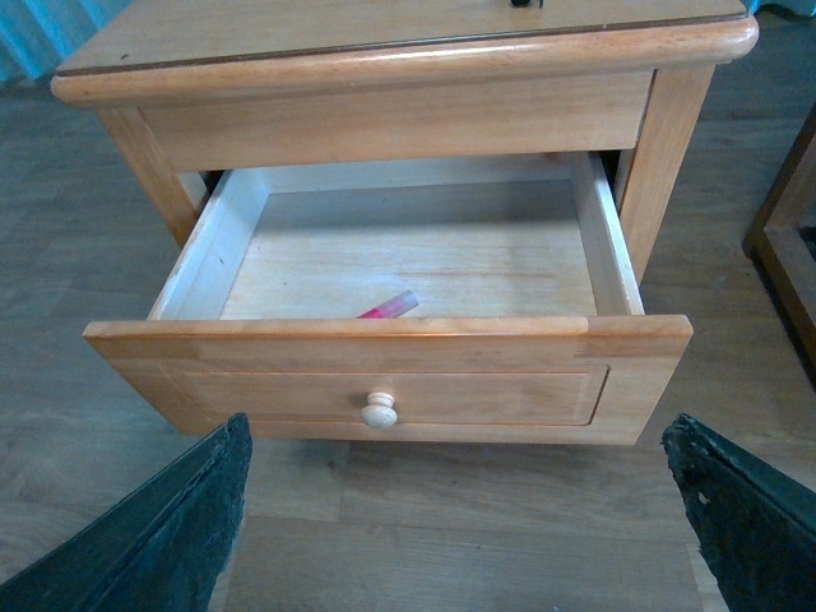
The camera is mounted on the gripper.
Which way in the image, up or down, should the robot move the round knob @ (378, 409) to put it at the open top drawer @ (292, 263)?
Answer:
up
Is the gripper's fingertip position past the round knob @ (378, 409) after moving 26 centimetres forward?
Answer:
yes
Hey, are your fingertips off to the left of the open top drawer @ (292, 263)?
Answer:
no
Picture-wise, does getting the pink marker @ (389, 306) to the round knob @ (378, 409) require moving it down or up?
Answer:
down
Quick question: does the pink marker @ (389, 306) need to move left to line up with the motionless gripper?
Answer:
no
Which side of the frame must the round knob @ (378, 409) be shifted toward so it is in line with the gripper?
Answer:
right
